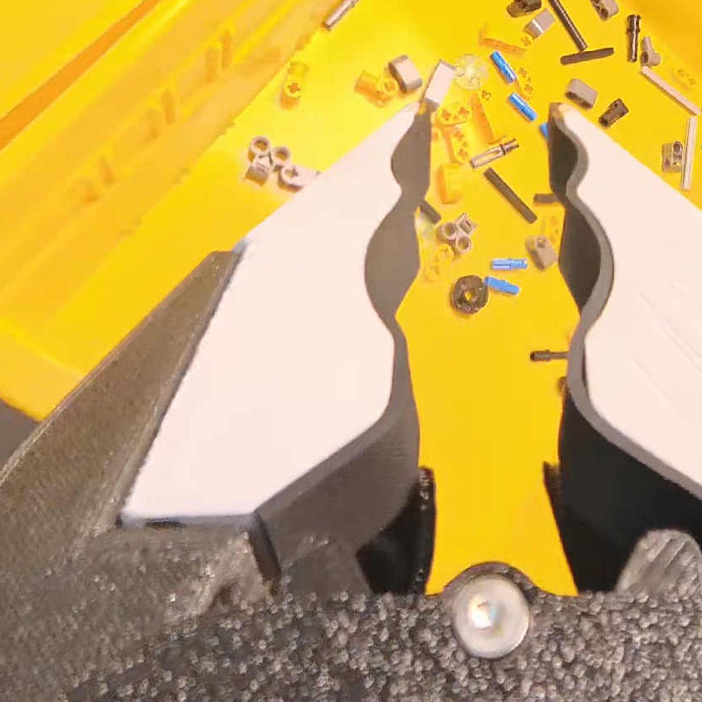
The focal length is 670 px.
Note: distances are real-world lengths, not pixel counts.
| Euclidean the spot at pixel (392, 56)–the spot at pixel (15, 64) | 0.132 m |
| Euclidean the spot at pixel (615, 575)–the spot at pixel (556, 686) | 0.197 m |
| Euclidean the spot at pixel (375, 498)–the spot at pixel (503, 242) | 0.216 m |
| deeper of the spot at pixel (132, 130) and the spot at pixel (15, 64) | the spot at pixel (15, 64) |
| the spot at pixel (615, 575) range from camera | 0.230 m |
| estimated depth of the spot at pixel (556, 686) | 0.053 m |
| proximity winner the spot at pixel (503, 242) vs the spot at pixel (375, 498) | the spot at pixel (375, 498) |
